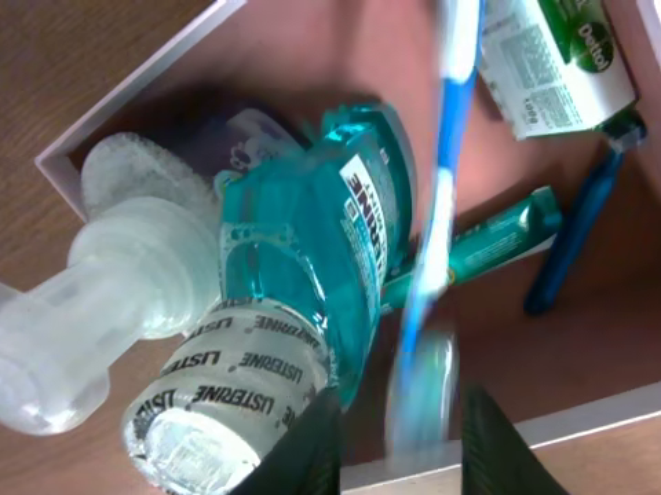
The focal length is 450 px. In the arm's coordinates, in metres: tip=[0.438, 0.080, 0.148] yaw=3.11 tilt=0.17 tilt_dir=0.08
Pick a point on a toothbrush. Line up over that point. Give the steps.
Toothbrush: at (438, 206)
Spot straight below the gripper: (440, 188)
Gap right in the image ≈ -0.001 m
Gap up in the image ≈ -0.010 m
Image right, in the arm's axes = (cos(yaw), sin(yaw)) = (cos(3.11), sin(3.11)) = (-1.000, 0.032)
Image up, in the arm's axes = (-sin(yaw), cos(yaw)) = (-0.032, -1.000)
Move = gap right * image right + gap up * image up = -0.001 * (-1.000, 0.032) + (-0.010) * (-0.032, -1.000) = (0.001, 0.010) m
Goal = tip + move = (0.438, 0.080) + (0.001, 0.010) = (0.439, 0.090) m
Distance to move = sqrt(0.001^2 + 0.010^2) = 0.010 m
Lined up before the move (within 0.02 m)? 0.010 < 0.02, so yes
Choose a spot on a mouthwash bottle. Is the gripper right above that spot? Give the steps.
Mouthwash bottle: at (296, 260)
Spot straight below the gripper: (440, 188)
Gap right in the image ≈ -0.026 m
Gap up in the image ≈ 0.023 m (measured parallel to the ground, though from here the point appears below the landing spot)
Image right, in the arm's axes = (cos(yaw), sin(yaw)) = (cos(3.11), sin(3.11)) = (-1.000, 0.032)
Image up, in the arm's axes = (-sin(yaw), cos(yaw)) = (-0.032, -1.000)
Move = gap right * image right + gap up * image up = -0.026 * (-1.000, 0.032) + 0.023 * (-0.032, -1.000) = (0.025, -0.024) m
Goal = tip + move = (0.438, 0.080) + (0.025, -0.024) = (0.463, 0.056) m
Distance to move = sqrt(0.025^2 + (-0.024)^2) = 0.035 m
Lined up (within 0.02 m)? 0.035 >= 0.02, so no
